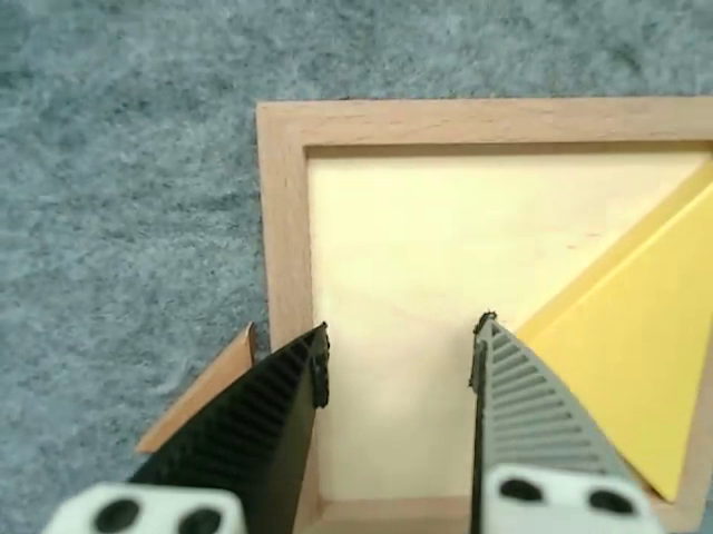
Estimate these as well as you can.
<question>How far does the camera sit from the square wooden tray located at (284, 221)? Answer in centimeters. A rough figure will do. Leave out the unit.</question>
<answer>12</answer>
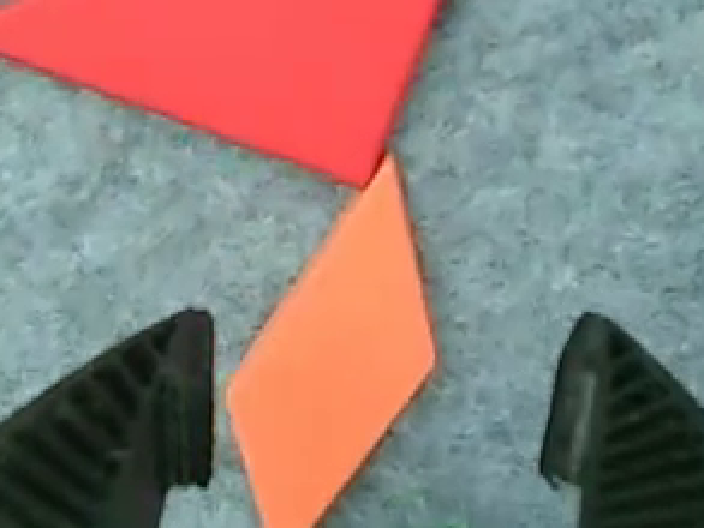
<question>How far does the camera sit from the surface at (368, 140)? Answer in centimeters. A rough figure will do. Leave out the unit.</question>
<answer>17</answer>
